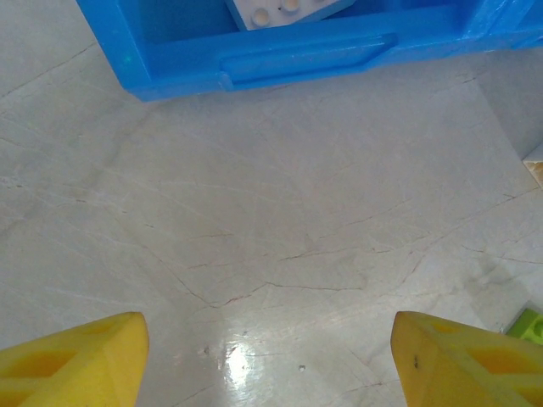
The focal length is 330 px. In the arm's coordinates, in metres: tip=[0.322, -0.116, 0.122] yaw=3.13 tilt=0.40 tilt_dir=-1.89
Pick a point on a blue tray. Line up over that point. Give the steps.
Blue tray: at (168, 48)
Where the gripper would land: (245, 252)
Error right in the image ≈ -0.031 m
Error up in the image ≈ 0.093 m
Image right, in the arm's axes = (cos(yaw), sin(yaw)) = (cos(3.13), sin(3.13)) = (-1.000, 0.012)
Image up, in the arm's axes = (-sin(yaw), cos(yaw)) = (-0.012, -1.000)
Move = error right × image right + error up × image up = -0.031 × (-1.000, 0.012) + 0.093 × (-0.012, -1.000) = (0.030, -0.093) m
Target = tip + move = (0.322, -0.116) + (0.030, -0.093) = (0.352, -0.209) m
Distance to move = √(0.030² + (-0.093)²) = 0.098 m
Lined up before the move (within 0.02 m)? 0.098 ≥ 0.02, so no
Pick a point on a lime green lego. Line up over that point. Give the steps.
Lime green lego: at (527, 328)
Where the gripper would land: (245, 252)
Error right in the image ≈ 0.184 m
Error up in the image ≈ -0.057 m
Image right, in the arm's axes = (cos(yaw), sin(yaw)) = (cos(3.13), sin(3.13)) = (-1.000, 0.012)
Image up, in the arm's axes = (-sin(yaw), cos(yaw)) = (-0.012, -1.000)
Move = error right × image right + error up × image up = 0.184 × (-1.000, 0.012) + (-0.057) × (-0.012, -1.000) = (-0.183, 0.059) m
Target = tip + move = (0.322, -0.116) + (-0.183, 0.059) = (0.139, -0.057) m
Distance to move = √((-0.183)² + 0.059²) = 0.192 m
Lined up before the move (within 0.02 m)? 0.192 ≥ 0.02, so no
